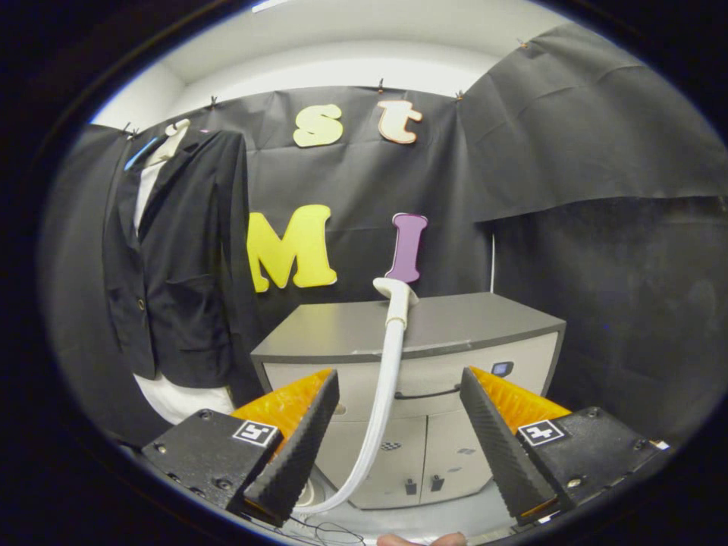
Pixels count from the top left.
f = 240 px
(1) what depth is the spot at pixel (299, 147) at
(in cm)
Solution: 84.2 cm
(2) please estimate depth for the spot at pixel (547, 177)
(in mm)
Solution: 450 mm
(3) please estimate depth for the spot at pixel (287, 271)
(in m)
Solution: 0.856 m
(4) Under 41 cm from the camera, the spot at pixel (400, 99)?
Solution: no
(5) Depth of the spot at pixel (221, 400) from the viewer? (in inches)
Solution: 15.2 in
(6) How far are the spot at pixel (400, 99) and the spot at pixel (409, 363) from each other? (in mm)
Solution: 1194 mm
